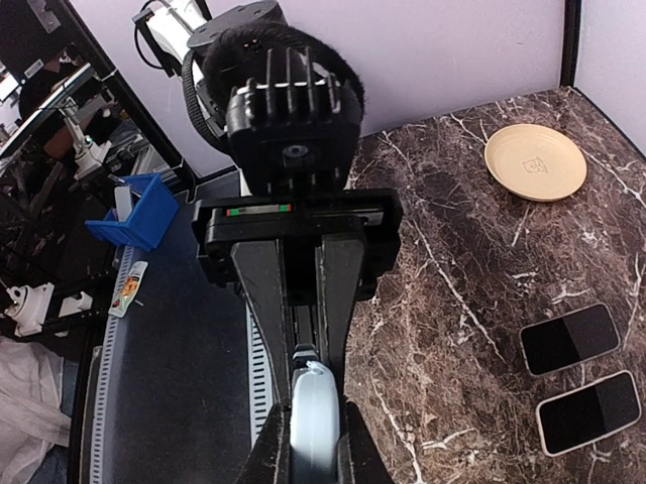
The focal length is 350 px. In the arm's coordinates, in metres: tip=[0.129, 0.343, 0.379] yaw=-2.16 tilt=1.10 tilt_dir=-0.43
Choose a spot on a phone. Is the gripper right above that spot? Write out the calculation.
Phone: at (557, 343)
Where the gripper would land: (400, 447)
Error right in the image ≈ 0.229 m
Error up in the image ≈ 0.098 m
Image right, in the arm's axes = (cos(yaw), sin(yaw)) = (cos(-2.16), sin(-2.16)) = (-0.556, -0.831)
Image up, in the arm's axes = (-sin(yaw), cos(yaw)) = (0.831, -0.556)
Move = error right × image right + error up × image up = 0.229 × (-0.556, -0.831) + 0.098 × (0.831, -0.556) = (-0.046, -0.245) m
New position = tip + move = (0.129, 0.343) + (-0.046, -0.245) = (0.083, 0.098) m
Distance to move = √((-0.046)² + (-0.245)²) = 0.249 m
Lined up (within 0.02 m)? 0.249 ≥ 0.02, so no
